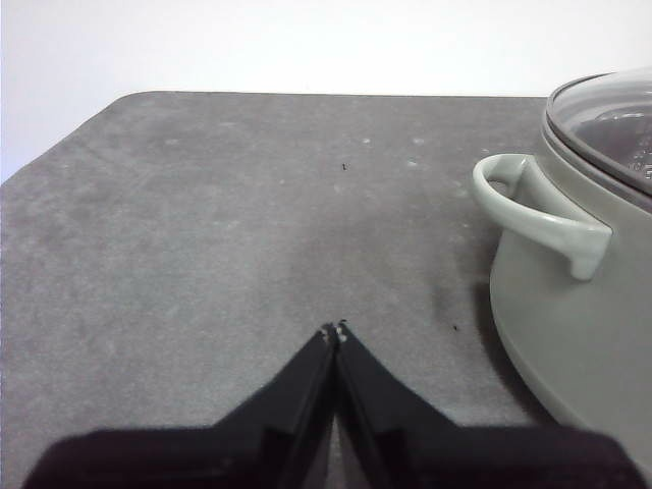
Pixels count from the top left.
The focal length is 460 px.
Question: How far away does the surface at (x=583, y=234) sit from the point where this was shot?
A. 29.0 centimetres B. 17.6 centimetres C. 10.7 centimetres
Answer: B

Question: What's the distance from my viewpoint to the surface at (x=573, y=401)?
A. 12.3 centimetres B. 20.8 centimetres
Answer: B

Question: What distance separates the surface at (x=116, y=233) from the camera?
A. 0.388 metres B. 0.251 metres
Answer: A

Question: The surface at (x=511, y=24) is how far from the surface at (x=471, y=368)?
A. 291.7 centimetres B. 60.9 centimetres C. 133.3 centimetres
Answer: B

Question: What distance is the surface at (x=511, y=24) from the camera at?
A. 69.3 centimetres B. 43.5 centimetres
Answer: A

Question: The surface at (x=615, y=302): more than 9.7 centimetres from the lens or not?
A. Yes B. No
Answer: A

